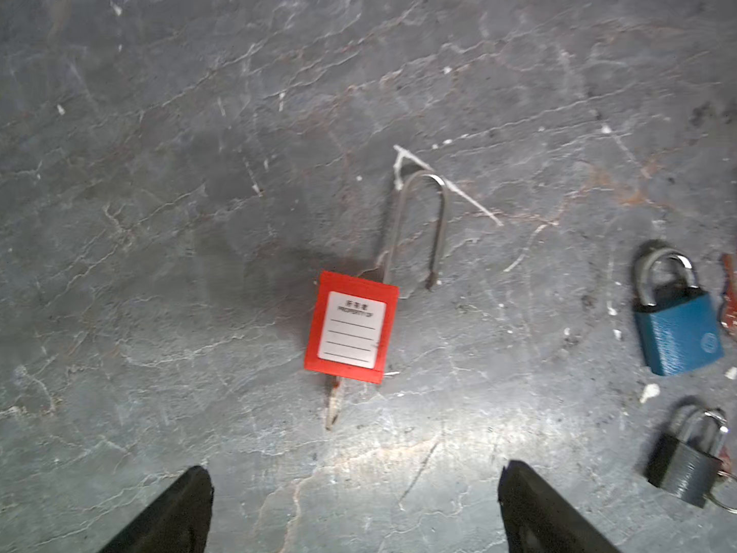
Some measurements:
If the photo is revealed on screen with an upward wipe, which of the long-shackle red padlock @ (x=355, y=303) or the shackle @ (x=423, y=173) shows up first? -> the long-shackle red padlock
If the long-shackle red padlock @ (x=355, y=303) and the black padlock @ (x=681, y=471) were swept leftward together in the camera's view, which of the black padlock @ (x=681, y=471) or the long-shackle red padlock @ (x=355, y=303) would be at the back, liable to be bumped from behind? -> the black padlock
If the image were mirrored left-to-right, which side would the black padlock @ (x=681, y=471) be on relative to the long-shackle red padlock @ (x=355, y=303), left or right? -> left
